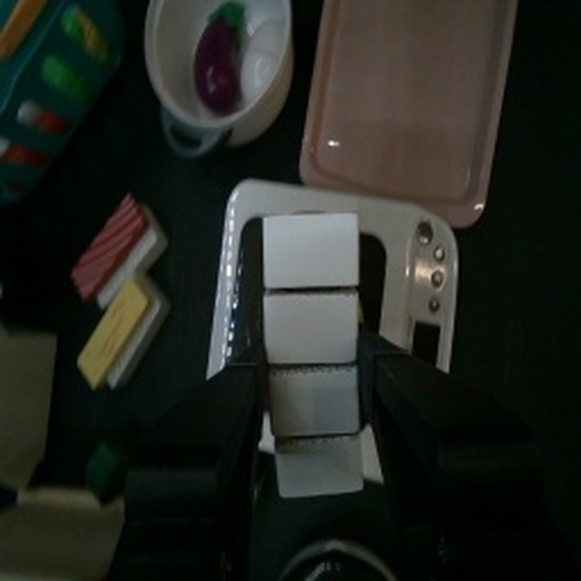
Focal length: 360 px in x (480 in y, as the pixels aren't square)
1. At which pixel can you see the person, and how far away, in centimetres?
I'd need a view that shows the person, and this one doesn't.
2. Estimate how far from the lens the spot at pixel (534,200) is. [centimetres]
About 29.1 cm.
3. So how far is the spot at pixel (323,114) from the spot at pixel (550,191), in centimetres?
About 19.7 cm.
